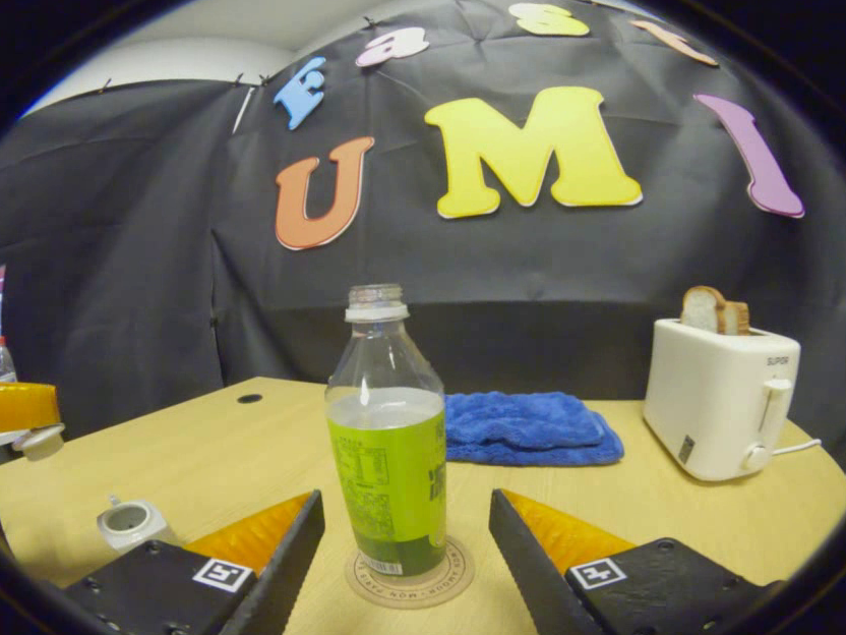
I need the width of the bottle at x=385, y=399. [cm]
5.4 centimeters
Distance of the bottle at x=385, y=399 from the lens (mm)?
142 millimeters
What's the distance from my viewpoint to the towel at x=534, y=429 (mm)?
344 millimeters
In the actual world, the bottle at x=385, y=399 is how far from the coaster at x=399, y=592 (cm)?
16.4 centimeters
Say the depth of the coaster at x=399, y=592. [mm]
165 millimeters
